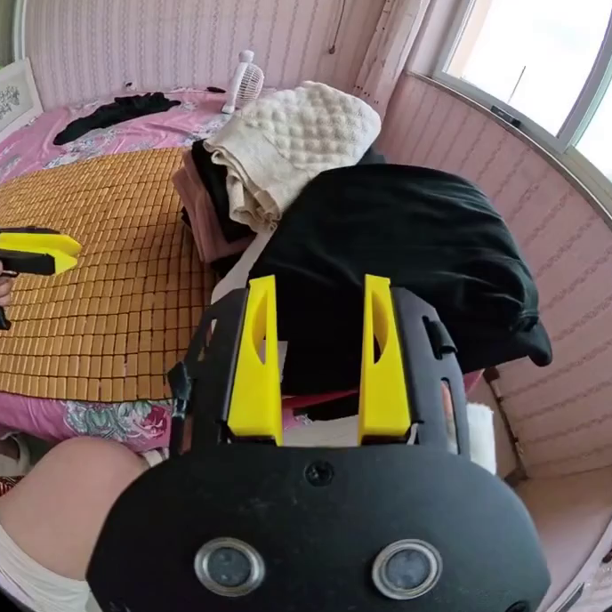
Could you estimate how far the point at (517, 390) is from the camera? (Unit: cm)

~106.2 cm

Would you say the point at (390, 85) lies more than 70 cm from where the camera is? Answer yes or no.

yes

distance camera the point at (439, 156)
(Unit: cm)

~132.4 cm

